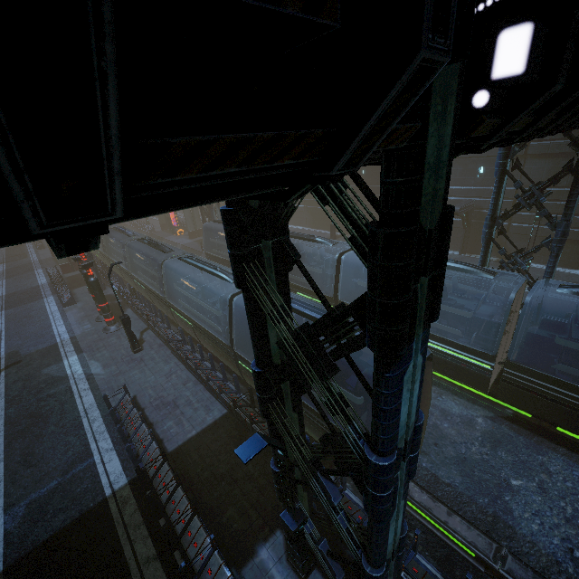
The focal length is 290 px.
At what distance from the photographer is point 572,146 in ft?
35.5

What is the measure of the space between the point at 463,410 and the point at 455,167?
21533mm

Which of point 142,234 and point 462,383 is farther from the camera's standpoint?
point 142,234

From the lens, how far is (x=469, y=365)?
12.5 meters

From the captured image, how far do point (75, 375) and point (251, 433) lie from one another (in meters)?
11.7

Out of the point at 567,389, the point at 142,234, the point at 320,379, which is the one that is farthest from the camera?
the point at 142,234

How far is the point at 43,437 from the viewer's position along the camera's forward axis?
12.8 meters

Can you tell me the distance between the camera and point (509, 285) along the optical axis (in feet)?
68.9

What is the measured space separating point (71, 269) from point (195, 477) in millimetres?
32968

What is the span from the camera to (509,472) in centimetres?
1069

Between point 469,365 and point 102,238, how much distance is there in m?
37.5

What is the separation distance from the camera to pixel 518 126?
11.8ft

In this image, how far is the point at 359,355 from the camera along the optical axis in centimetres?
1038

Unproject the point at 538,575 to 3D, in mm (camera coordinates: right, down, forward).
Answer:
(6595, 7576, 7660)

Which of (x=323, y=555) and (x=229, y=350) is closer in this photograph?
(x=323, y=555)

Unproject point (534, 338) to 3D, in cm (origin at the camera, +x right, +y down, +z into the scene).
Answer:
(1069, 215, 1264)

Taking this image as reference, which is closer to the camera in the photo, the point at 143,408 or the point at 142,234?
the point at 143,408

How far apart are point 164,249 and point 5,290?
23626mm

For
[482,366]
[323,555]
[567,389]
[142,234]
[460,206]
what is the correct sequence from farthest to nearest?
1. [142,234]
2. [460,206]
3. [482,366]
4. [567,389]
5. [323,555]

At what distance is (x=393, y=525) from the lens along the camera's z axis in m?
4.76

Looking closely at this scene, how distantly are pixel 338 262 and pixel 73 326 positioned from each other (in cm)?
2031

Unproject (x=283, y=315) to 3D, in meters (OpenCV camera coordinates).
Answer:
(-0.09, 0.39, 4.39)

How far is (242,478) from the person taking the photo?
34.0ft
